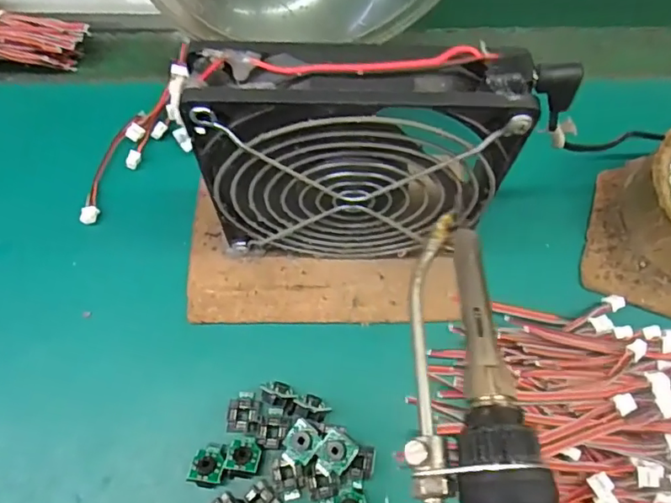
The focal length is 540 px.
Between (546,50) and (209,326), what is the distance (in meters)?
0.283

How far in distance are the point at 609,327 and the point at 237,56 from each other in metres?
0.205

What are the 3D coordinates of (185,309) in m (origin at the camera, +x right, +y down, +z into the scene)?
(-0.074, 0.029, 0.269)

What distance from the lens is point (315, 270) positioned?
0.280 m

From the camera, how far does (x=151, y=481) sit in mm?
241

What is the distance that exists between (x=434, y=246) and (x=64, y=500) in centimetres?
19.8

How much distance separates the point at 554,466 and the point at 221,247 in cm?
18.6

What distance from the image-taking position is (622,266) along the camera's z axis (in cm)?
28.6

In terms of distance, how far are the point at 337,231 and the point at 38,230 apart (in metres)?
0.163

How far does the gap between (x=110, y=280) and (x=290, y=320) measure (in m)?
0.095

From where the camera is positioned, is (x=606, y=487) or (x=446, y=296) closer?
(x=606, y=487)

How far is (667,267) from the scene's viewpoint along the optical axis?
278 mm

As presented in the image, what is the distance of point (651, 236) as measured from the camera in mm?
275

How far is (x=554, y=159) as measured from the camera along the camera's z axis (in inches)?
12.75

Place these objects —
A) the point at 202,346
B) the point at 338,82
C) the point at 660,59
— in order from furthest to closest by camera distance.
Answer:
the point at 660,59, the point at 202,346, the point at 338,82

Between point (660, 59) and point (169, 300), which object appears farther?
point (660, 59)

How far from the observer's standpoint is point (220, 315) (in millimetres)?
270

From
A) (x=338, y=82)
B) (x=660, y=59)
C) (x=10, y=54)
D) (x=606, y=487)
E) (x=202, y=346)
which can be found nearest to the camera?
(x=338, y=82)

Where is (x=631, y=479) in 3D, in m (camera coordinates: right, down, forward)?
(0.121, 0.093, 0.222)

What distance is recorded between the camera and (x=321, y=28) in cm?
32.1

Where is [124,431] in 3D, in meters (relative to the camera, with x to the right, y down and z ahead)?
(-0.097, 0.082, 0.249)

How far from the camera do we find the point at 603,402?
0.234 metres

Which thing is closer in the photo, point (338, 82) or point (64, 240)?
point (338, 82)
